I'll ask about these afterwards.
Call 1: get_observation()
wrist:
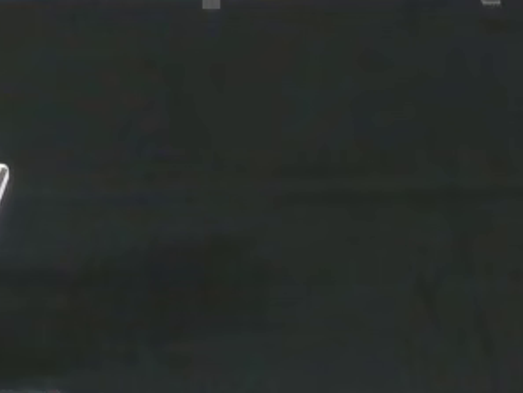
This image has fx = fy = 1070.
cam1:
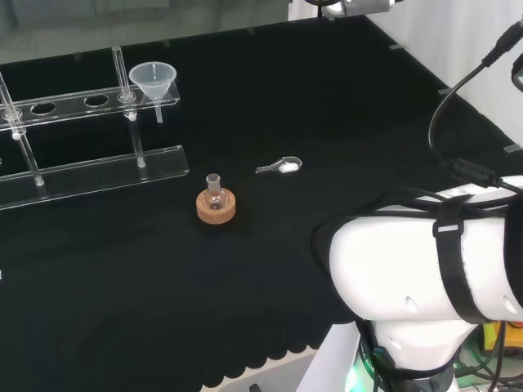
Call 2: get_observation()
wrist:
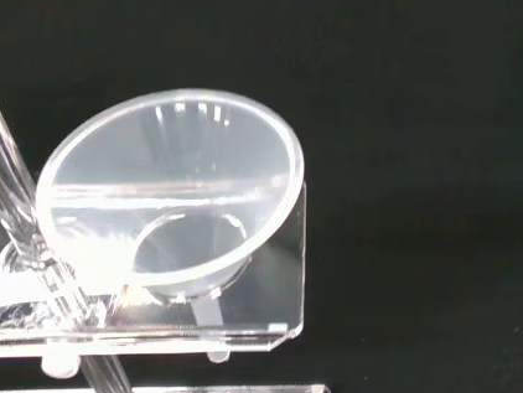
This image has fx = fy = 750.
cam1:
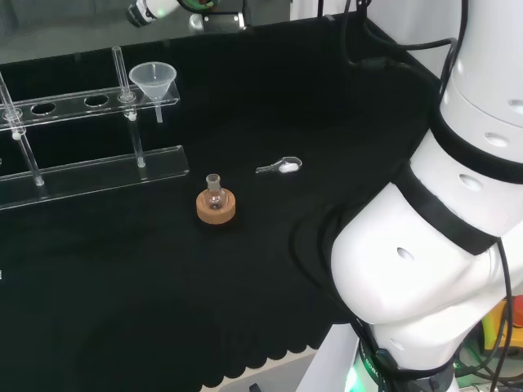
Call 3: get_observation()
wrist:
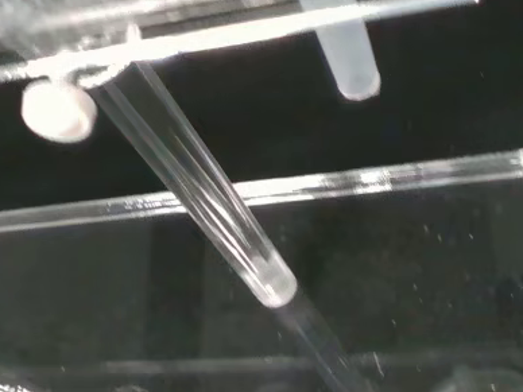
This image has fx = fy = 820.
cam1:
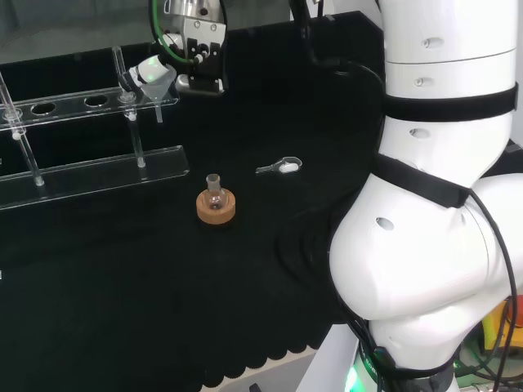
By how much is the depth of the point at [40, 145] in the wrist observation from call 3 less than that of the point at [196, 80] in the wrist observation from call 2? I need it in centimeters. 28.9 centimetres
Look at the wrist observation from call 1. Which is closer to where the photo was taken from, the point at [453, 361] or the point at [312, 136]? The point at [453, 361]
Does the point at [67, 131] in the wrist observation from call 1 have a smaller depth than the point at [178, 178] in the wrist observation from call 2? No
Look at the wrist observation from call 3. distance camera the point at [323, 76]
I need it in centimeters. 35.7 centimetres
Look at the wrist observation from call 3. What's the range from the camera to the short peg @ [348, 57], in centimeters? 18.6 centimetres
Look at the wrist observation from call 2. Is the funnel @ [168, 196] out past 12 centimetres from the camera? Yes
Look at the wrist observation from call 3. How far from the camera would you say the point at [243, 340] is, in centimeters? 29.9 centimetres
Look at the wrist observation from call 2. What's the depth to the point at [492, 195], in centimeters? 53.9 centimetres
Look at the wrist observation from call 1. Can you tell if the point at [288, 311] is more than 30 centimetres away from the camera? Yes
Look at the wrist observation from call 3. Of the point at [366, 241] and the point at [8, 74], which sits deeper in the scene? The point at [366, 241]
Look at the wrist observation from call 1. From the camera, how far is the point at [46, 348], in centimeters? 68.6 centimetres
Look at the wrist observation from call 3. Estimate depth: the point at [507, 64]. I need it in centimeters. 32.9 centimetres
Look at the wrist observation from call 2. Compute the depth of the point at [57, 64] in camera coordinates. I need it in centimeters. 72.1 centimetres
